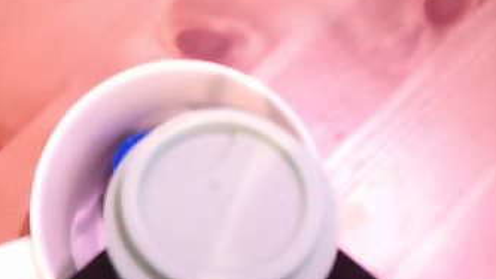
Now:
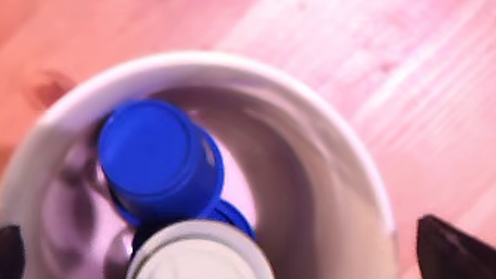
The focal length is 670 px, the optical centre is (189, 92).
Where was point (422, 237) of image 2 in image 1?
on the gripper
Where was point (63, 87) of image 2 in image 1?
hidden
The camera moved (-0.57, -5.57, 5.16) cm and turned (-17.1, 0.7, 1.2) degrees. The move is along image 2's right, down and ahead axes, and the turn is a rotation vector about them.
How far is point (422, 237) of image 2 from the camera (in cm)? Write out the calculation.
Same point in image 1: it moves with the camera, so can't triangulate
Depth by eye ≈ 12.5 cm
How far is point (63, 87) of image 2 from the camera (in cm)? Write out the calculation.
Same point in image 1: hidden, so can't triangulate
Depth by eye ≈ 21.2 cm
